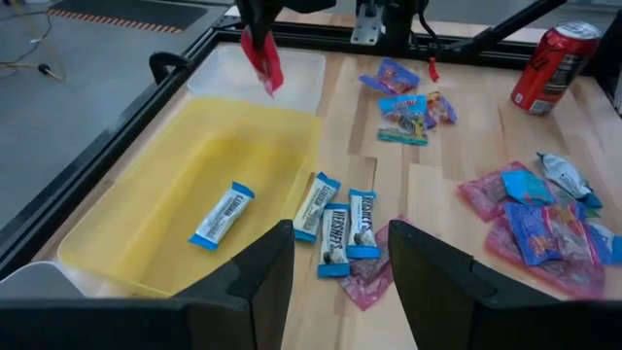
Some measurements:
Operator: To shrink the gap between the pink wrapper at pixel <365, 285> and the red-pink candy pack at pixel <575, 276>, which way in the picture should the pink wrapper at pixel <365, 285> be slid, right or left?
Robot: Right.
Operator: If the arms must not cross, with one working from the image's left and the other from its right, which object goes to the right arm, the red-pink candy pack at pixel <575, 276> or the pink wrapper at pixel <365, 285>?
Robot: The red-pink candy pack.
